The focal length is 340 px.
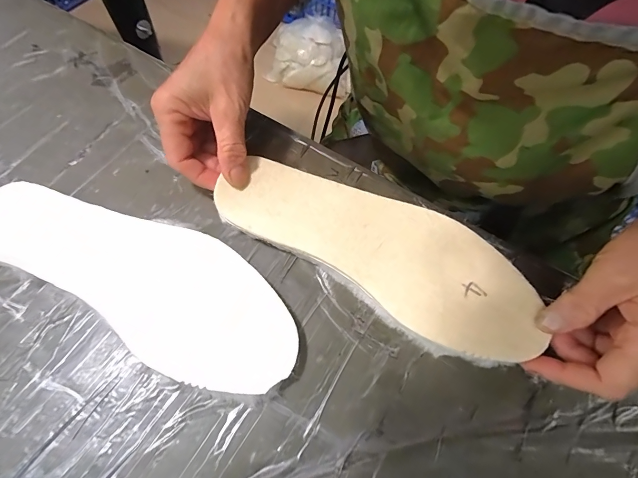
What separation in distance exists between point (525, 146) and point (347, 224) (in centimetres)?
12.0

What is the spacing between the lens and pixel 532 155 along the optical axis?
20.3 centimetres

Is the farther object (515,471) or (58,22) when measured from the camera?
(58,22)

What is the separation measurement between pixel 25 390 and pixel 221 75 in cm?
24.5

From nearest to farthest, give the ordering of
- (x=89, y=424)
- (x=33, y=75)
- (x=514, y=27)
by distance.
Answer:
(x=514, y=27) < (x=89, y=424) < (x=33, y=75)

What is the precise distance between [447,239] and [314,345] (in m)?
0.13

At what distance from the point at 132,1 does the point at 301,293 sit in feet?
1.99

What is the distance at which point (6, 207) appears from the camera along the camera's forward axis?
0.24 meters

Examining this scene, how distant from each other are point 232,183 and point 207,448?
0.589ft

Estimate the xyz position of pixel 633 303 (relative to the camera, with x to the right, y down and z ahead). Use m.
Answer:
(0.180, 0.037, 0.206)

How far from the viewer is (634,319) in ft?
0.66

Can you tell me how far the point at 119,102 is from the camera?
0.32 metres

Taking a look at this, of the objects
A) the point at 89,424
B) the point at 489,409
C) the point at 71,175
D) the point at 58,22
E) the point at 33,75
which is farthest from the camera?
the point at 58,22

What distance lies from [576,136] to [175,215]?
27.0 centimetres

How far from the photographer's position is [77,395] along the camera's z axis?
21.5 centimetres

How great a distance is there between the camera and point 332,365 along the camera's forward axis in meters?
0.24

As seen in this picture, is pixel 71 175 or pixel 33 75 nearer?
pixel 71 175

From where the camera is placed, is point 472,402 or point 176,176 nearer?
point 472,402

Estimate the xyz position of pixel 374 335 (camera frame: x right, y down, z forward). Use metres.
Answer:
(0.040, 0.070, 0.251)

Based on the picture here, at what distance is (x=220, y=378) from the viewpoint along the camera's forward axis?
210 mm

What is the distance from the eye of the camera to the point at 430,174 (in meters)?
0.30

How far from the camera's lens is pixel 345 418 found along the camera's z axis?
8.92 inches

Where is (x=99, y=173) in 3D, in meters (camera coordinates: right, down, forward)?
(-0.189, -0.056, 0.284)
